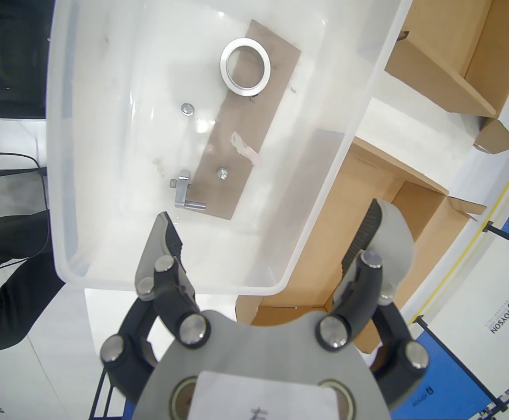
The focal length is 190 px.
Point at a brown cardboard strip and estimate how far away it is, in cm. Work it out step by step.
Location: (249, 117)
Edges: (218, 112), (267, 131)
Span in the image = √((267 − 218)² + (131 − 112)²) = 53 px
Physical span ≈ 5.9 cm
Distance from the camera = focal length × physical span / span in the image = 190 × 5.9 / 53 = 21.2 cm
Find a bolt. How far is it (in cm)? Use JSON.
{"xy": [188, 109], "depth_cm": 19.1}
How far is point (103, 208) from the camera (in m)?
0.20
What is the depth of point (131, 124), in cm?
18.1
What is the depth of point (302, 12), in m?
0.18
